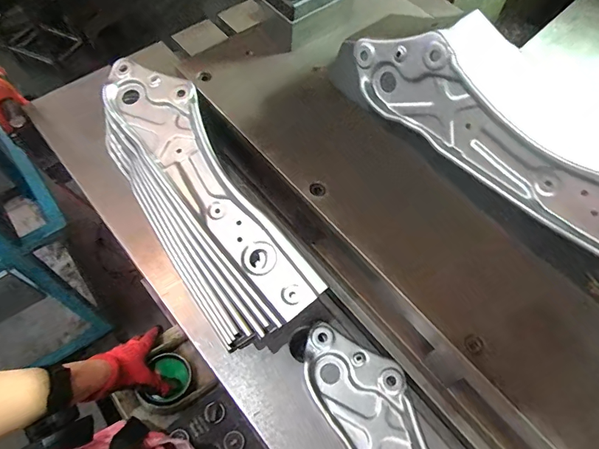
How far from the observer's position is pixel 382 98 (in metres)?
0.54

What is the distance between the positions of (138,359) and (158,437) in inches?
4.47

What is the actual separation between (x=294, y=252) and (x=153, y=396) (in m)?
0.33

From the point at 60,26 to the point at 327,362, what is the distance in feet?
8.01

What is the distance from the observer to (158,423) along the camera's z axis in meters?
0.62

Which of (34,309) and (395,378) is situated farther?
(34,309)

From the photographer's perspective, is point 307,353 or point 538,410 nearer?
point 538,410

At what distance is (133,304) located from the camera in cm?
163.0

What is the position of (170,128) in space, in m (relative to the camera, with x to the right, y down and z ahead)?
(-0.176, -0.131, 0.575)

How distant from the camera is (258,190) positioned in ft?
2.00

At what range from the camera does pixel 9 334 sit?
1.27m

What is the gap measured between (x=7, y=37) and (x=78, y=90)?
6.172 feet

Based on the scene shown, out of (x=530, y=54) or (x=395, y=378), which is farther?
(x=530, y=54)

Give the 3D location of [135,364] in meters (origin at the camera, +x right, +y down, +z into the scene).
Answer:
(-0.227, 0.193, 0.584)

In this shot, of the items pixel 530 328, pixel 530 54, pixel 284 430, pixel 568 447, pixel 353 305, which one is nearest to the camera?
pixel 568 447

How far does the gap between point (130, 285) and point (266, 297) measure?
130.0 cm

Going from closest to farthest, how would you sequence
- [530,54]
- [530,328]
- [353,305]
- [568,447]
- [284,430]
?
[568,447], [530,328], [284,430], [353,305], [530,54]

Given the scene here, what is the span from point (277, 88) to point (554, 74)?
0.79 m

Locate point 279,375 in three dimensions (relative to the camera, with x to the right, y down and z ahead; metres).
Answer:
(-0.025, 0.193, 0.539)

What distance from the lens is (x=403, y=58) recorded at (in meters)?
0.50

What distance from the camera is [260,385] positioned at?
53.5 cm

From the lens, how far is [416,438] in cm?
49.9

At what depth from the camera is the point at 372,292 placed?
0.57 m
